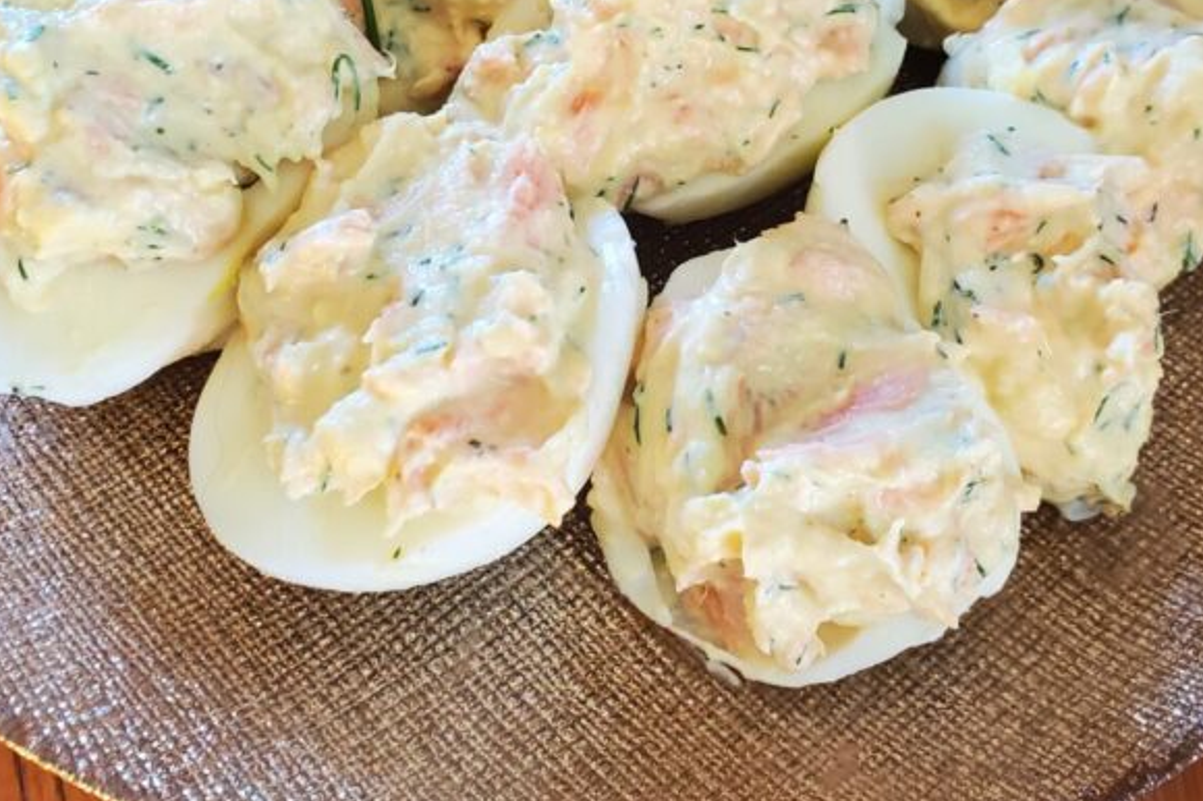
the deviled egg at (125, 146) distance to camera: 10 inches.
